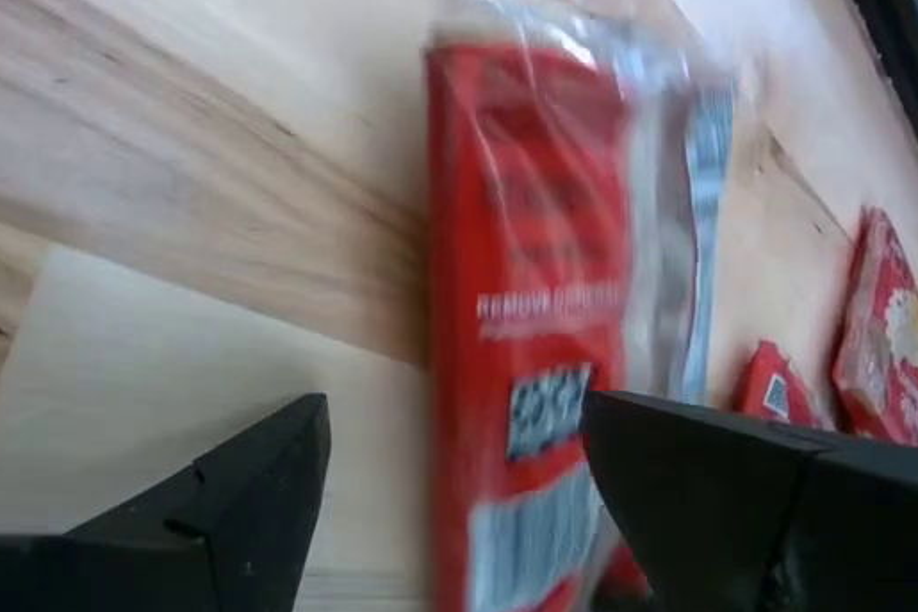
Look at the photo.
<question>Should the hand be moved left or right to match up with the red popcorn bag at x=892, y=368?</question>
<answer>Should be right.</answer>
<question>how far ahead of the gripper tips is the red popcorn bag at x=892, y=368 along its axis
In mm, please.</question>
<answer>I'd say 169 mm.</answer>
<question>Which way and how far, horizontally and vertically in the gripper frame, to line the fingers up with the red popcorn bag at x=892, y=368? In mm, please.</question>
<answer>Move 243 mm to the right and 67 mm down.</answer>
